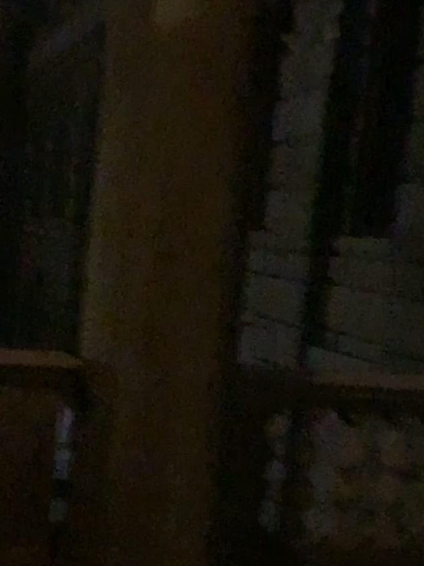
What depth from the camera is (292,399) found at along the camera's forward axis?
4.55 metres

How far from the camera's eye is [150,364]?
3666 mm

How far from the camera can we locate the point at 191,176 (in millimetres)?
3634

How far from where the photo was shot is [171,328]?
3.63 meters
